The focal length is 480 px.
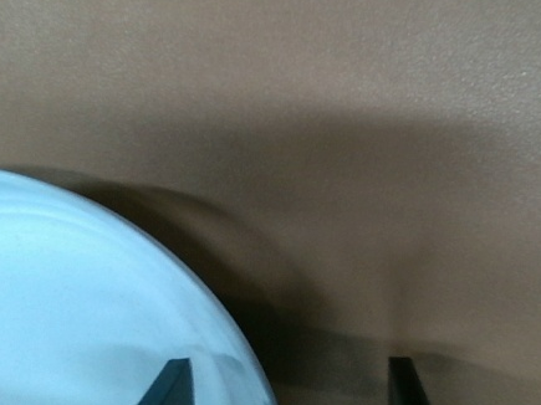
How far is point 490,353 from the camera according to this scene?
0.144 metres

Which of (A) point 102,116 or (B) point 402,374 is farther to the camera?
(A) point 102,116

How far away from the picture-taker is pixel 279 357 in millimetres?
165

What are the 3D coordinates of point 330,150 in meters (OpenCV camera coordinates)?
(0.019, -0.016, 0.150)

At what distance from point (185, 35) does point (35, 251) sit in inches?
3.71

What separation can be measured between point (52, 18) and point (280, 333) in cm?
13.2

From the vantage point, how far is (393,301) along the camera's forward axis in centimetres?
15.1

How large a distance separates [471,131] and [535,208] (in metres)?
0.030

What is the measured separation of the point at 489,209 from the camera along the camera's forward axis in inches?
5.45

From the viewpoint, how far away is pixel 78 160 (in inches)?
6.91

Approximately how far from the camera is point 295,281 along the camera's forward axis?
160mm

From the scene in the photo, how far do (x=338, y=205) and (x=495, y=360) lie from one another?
70 millimetres

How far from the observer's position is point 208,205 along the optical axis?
16.4 centimetres

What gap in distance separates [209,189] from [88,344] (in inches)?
2.97

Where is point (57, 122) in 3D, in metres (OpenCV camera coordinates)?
(-0.074, -0.028, 0.176)

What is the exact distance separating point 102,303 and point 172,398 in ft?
0.176

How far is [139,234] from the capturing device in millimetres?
147

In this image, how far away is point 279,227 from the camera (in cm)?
15.8

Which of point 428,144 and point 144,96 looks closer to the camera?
point 428,144

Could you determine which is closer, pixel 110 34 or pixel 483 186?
pixel 483 186

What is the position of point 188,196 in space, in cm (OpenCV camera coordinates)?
(-2.7, -0.2, 16.6)
